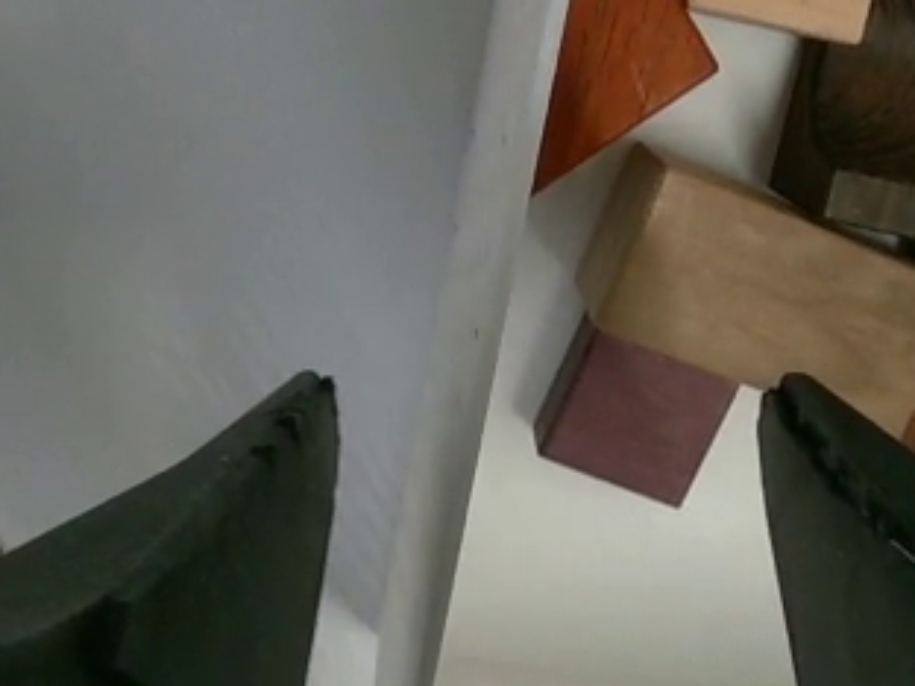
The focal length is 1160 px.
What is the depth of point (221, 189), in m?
0.212
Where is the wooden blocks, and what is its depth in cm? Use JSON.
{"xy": [828, 95], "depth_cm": 20.1}
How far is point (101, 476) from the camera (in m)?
0.219
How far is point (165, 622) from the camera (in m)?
0.083
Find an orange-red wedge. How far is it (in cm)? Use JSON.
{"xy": [614, 36], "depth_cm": 17.8}
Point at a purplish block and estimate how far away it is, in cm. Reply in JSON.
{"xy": [637, 397], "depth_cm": 20.6}
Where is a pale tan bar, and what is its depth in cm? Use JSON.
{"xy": [755, 285], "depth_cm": 19.0}
